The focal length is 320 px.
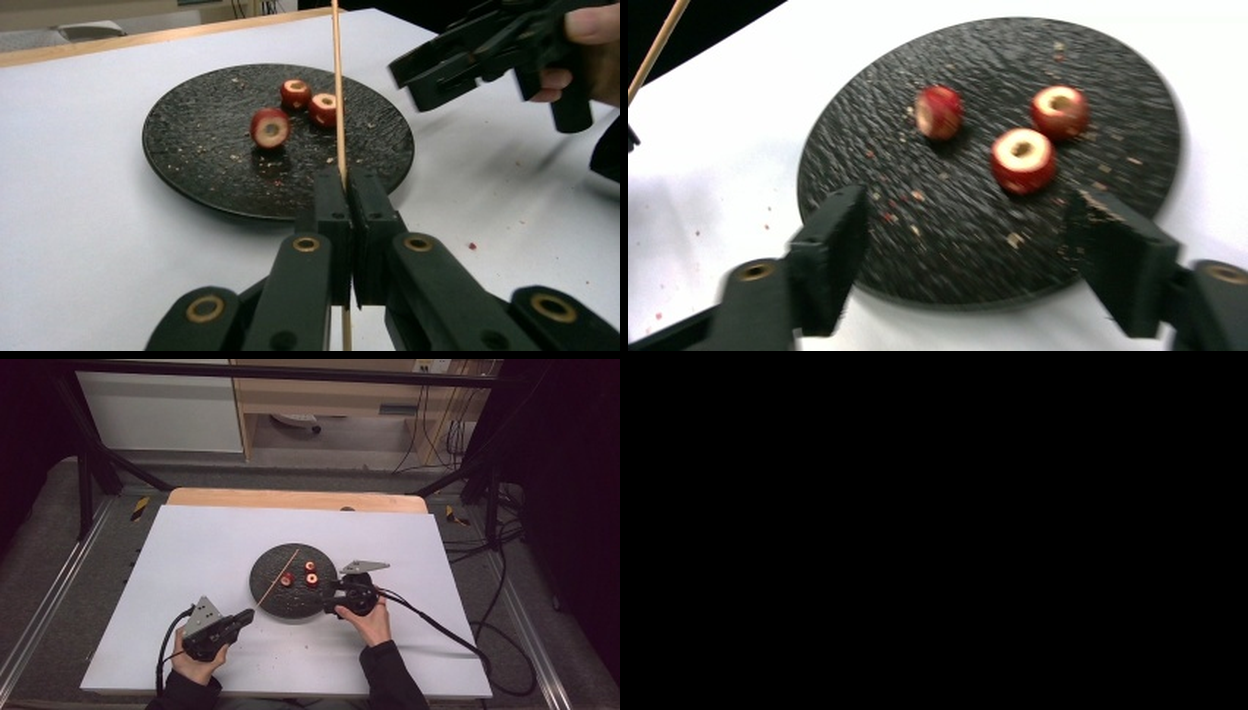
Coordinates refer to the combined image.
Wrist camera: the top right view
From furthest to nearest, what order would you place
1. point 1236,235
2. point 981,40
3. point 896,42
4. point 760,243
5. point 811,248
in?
1. point 896,42
2. point 981,40
3. point 760,243
4. point 1236,235
5. point 811,248

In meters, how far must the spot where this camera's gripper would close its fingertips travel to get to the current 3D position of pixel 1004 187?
0.054

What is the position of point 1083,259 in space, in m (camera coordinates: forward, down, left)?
(0.085, 0.023, -0.039)

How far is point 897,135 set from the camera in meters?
0.208

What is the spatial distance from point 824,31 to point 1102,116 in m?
0.308

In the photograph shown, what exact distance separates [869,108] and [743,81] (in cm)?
20.2

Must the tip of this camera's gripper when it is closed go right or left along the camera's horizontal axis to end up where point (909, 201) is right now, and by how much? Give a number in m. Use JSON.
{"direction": "left", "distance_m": 0.024}

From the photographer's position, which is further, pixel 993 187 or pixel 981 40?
pixel 981 40

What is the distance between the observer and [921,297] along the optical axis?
13.1cm

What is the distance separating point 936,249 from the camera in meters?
0.150

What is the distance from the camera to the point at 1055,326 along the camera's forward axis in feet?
0.433

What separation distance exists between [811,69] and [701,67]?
17.8 centimetres

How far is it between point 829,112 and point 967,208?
0.125 meters

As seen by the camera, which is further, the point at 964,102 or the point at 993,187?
the point at 964,102

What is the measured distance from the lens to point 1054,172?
0.527ft

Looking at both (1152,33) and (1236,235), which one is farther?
(1152,33)

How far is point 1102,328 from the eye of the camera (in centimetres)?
12.7

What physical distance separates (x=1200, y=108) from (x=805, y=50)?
13.48 inches

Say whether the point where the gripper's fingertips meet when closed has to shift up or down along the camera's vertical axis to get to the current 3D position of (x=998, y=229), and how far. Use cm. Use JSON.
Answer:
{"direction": "down", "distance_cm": 1.9}

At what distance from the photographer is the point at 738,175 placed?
0.246m

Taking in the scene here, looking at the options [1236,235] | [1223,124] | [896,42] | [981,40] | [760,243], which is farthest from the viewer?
[896,42]

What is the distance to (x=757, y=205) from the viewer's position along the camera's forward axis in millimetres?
221

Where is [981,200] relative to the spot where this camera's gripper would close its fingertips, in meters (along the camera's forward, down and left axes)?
(0.052, 0.006, -0.014)

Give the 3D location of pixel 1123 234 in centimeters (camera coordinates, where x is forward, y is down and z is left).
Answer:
(7.0, 1.3, -4.1)

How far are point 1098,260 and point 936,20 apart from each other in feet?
0.926

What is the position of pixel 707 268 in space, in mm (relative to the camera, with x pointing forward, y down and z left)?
(199, 59, 145)

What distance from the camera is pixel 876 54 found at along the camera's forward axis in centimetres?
29.4
